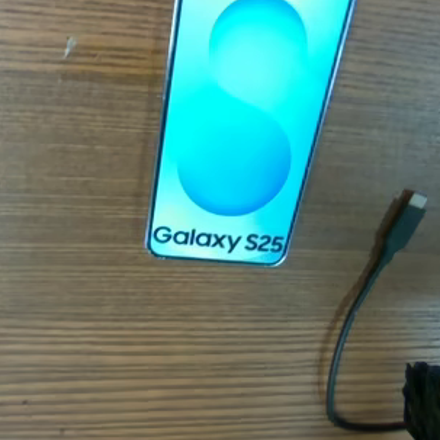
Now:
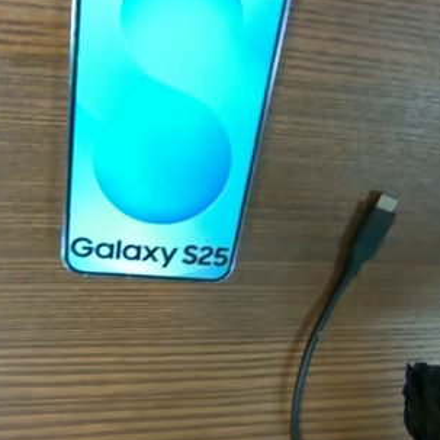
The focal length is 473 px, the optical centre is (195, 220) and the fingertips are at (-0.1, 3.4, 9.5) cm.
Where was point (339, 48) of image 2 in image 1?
[382, 70]
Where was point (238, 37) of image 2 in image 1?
[303, 62]
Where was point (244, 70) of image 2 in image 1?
[306, 90]
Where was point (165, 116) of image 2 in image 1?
[239, 126]
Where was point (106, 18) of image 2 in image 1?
[198, 46]
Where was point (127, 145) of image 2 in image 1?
[206, 150]
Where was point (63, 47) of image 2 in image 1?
[158, 69]
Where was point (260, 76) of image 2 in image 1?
[319, 94]
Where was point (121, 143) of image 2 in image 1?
[202, 148]
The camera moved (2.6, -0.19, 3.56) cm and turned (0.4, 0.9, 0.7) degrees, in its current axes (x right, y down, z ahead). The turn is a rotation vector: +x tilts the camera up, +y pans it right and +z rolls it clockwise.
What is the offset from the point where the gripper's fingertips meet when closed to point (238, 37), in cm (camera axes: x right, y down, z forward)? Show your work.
Same point in image 1: (303, 62)
Lens distortion: small
Corrected for the turn = (303, 62) rotated by (-0.4, -0.9, -0.7) degrees = (293, 65)
Parallax in x = 293 - 238 = 55 px
Pixels from centre = 293 - 195 = 98 px
Depth = (focal length * move right - pixels from centre * move ahead) / parallax = (473 * 2.6 - 98 * 3.56) / 55 = (1229.8 - 348.88) / 55 = 880.92 / 55 = 16.0 cm
Right of the camera = (x - centre x) * depth / focal length = (238 - 195) * 16.0 / 473 = 1.5 cm
Down from the camera = (y - centre y) * depth / focal length = (37 - 220) * 16.0 / 473 = -6.2 cm
From the fingertips = (right, down, depth) - fingertips = (1.5, -6.2, 16.0) - (-0.1, 3.4, 9.5) = (1.6, -9.6, 6.5) cm
Between the fingers? no
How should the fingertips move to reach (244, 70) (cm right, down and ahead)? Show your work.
Same point in image 1: (306, 90)
Lens distortion: small
Corrected for the turn = (306, 90) rotated by (-0.4, -0.9, -0.7) degrees = (296, 93)
Parallax in x = 296 - 244 = 52 px
Pixels from centre = 296 - 195 = 101 px
Depth = (focal length * move right - pixels from centre * move ahead) / parallax = (473 * 2.6 - 101 * 3.56) / 52 = (1229.8 - 359.56) / 52 = 870.24 / 52 = 16.7 cm
Right of the camera = (x - centre x) * depth / focal length = (244 - 195) * 16.7 / 473 = 1.7 cm
Down from the camera = (y - centre y) * depth / focal length = (70 - 220) * 16.7 / 473 = -5.3 cm
From the fingertips = (right, down, depth) - fingertips = (1.7, -5.3, 16.7) - (-0.1, 3.4, 9.5) = (1.8, -8.7, 7.2) cm
Between the fingers? no
